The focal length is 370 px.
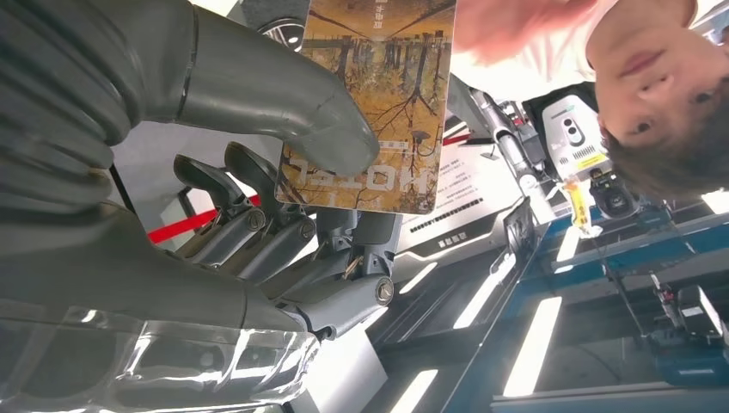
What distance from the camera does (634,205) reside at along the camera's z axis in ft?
5.611

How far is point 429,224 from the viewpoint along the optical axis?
26.163 ft

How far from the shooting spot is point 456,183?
25.198 feet

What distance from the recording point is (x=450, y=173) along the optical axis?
774.5cm
